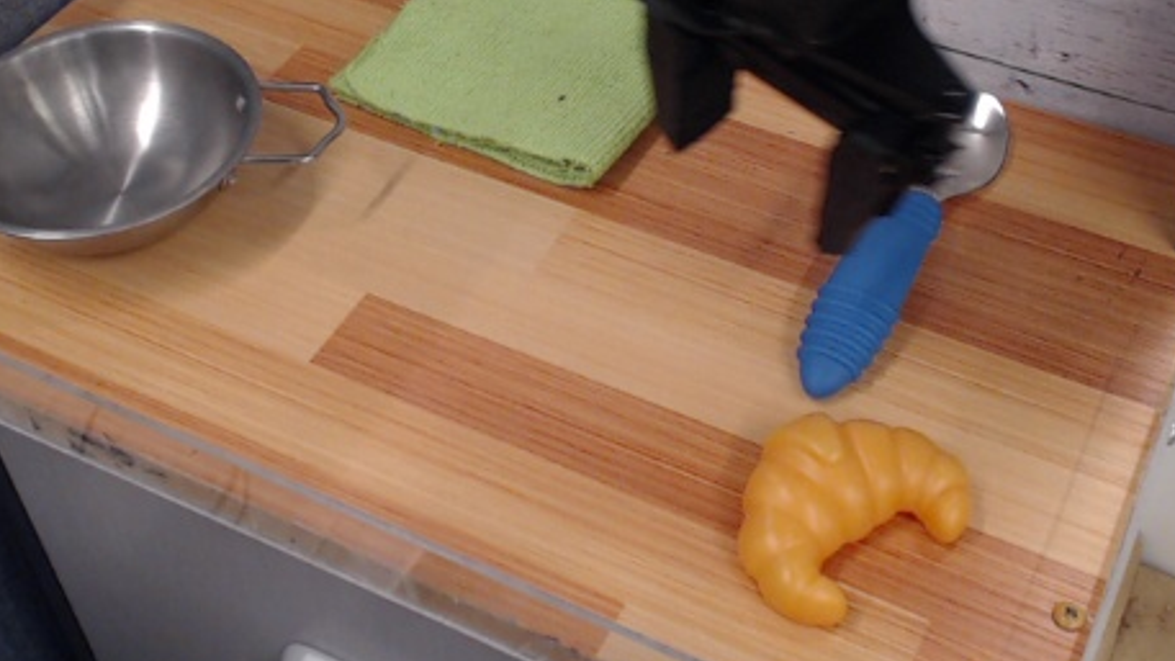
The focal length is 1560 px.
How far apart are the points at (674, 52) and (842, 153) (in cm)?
5.7
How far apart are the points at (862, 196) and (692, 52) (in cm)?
6.5
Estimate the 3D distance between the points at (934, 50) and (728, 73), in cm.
8.0
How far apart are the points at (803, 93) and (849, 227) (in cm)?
3.7
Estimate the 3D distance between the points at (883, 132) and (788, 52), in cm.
3.9
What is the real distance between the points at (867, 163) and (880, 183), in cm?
0.9
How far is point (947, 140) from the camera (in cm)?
39.1
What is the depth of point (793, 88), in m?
0.41
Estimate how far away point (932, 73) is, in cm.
38.1
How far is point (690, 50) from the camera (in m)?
0.43
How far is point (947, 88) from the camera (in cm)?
37.7
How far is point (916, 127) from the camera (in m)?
0.39
